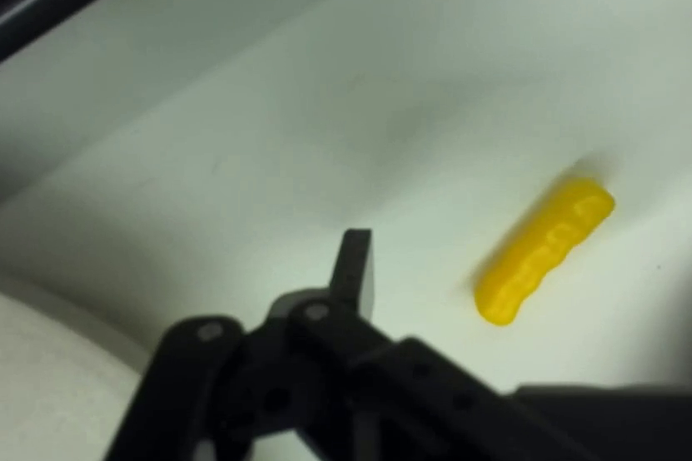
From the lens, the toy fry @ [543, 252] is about 0.186 meters away.
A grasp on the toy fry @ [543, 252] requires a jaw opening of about 0.016 meters.
